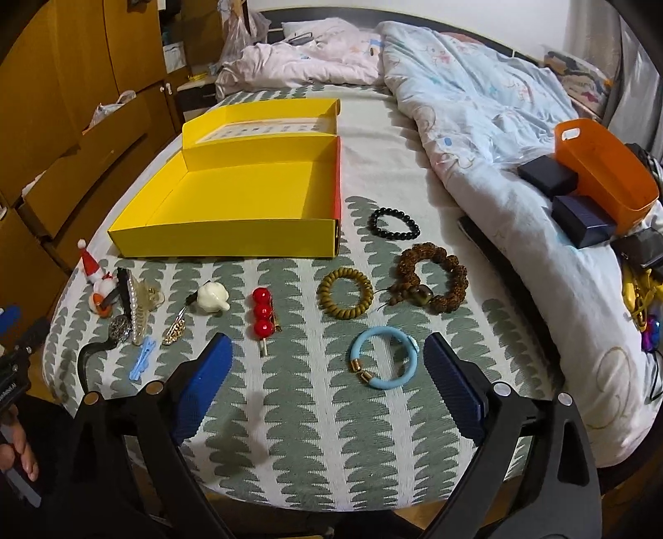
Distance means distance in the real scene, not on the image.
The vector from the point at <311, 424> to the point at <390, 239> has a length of 23.6 cm.
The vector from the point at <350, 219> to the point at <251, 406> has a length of 25.7 cm.
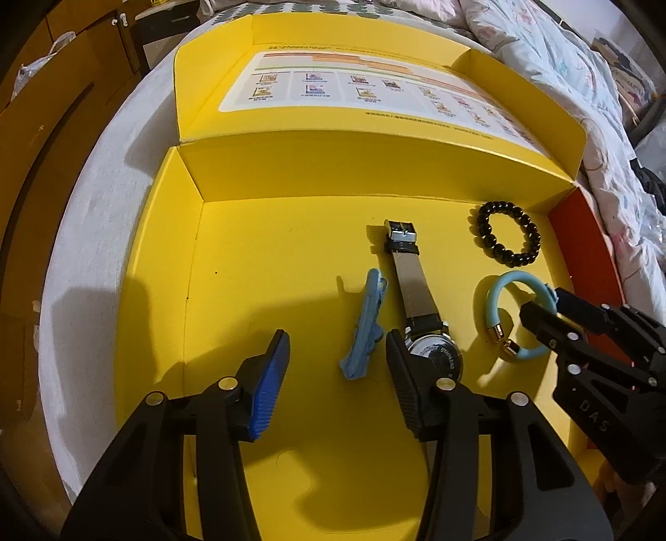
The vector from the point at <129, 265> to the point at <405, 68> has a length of 30.2 cm.
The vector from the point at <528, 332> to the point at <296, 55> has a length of 33.2 cm.
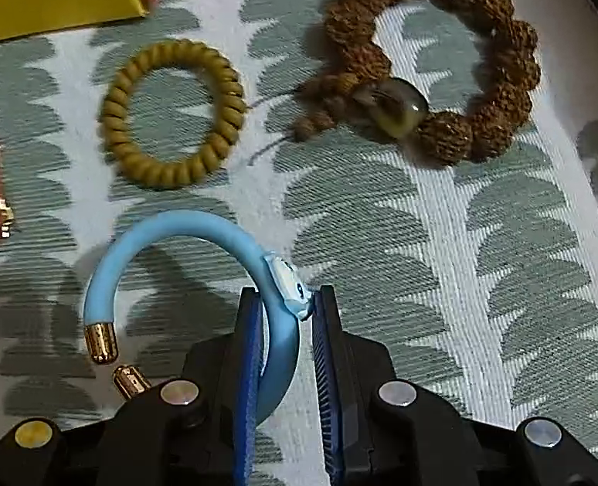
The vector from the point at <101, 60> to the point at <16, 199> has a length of 6.8 cm.
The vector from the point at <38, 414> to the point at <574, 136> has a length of 25.0 cm.
